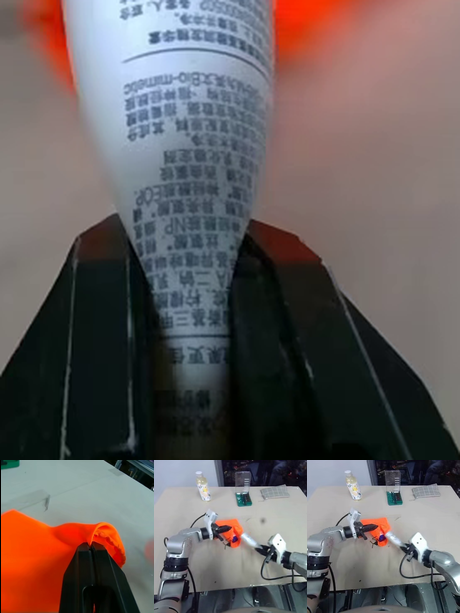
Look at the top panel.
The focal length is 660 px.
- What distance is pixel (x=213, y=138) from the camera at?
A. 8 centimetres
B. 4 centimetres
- A.
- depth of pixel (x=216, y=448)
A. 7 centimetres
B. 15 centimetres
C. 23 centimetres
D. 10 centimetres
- A.
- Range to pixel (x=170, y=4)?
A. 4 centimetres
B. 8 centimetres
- B.
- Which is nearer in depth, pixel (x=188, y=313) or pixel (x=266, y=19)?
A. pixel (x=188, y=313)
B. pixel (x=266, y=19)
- A.
